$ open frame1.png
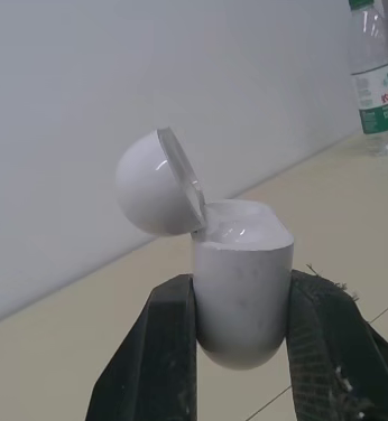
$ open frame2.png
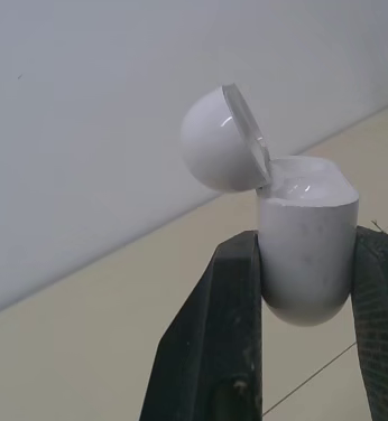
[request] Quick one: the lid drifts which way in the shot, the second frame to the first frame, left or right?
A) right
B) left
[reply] B
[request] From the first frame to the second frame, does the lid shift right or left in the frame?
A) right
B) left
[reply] A
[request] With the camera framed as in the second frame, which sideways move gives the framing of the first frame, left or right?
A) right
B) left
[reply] A
